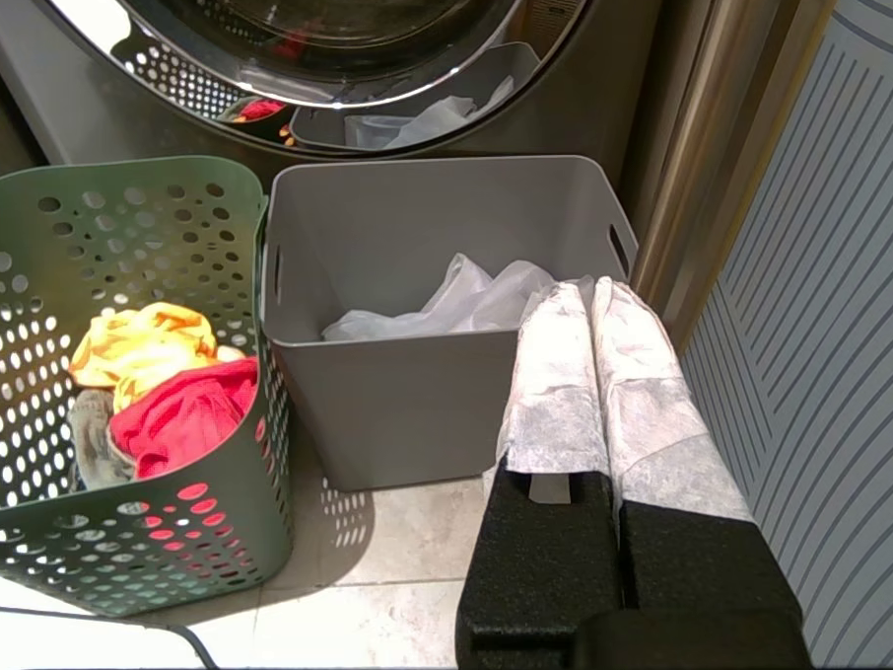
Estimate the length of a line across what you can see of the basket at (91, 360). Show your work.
Actual size ≈ 42.8 cm
Opposite edges: (86, 166), (98, 613)
Apparent size = √((98 − 86)² + (613 − 166)²) = 447 px
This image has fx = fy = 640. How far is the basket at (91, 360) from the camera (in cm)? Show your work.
Distance = focal length × actual size ÷ apparent size = 640 × 42.8 ÷ 447 = 61.3 cm
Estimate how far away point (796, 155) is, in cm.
32.7
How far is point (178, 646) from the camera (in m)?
0.612
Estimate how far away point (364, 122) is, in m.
0.671
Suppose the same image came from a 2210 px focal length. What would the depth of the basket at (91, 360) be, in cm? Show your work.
Distance = focal length × actual size ÷ apparent size = 2210 × 42.8 ÷ 447 = 211.6 cm
